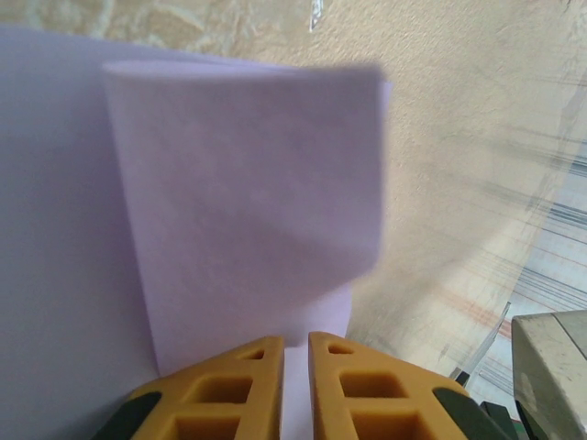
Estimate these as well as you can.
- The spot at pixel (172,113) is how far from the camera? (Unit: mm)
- 50 millimeters.
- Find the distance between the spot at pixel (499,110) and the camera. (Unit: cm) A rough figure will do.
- 16 centimeters.
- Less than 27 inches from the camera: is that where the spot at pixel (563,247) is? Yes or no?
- Yes.
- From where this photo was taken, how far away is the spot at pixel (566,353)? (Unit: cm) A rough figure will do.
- 9 centimeters.
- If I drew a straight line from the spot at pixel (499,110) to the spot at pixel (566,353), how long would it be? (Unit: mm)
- 111 millimeters.
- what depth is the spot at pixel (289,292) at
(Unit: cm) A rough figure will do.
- 9 centimeters.
